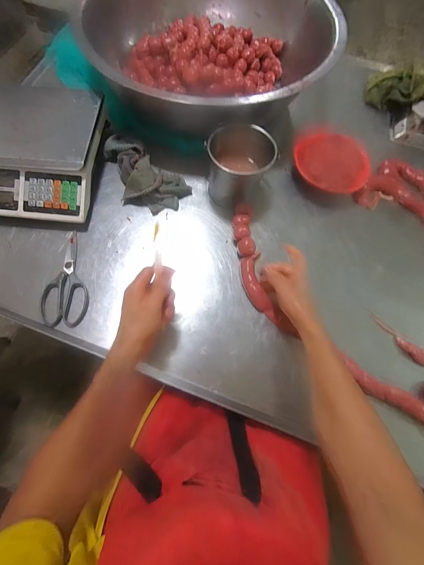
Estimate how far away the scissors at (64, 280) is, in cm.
56.2
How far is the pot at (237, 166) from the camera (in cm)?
59.1
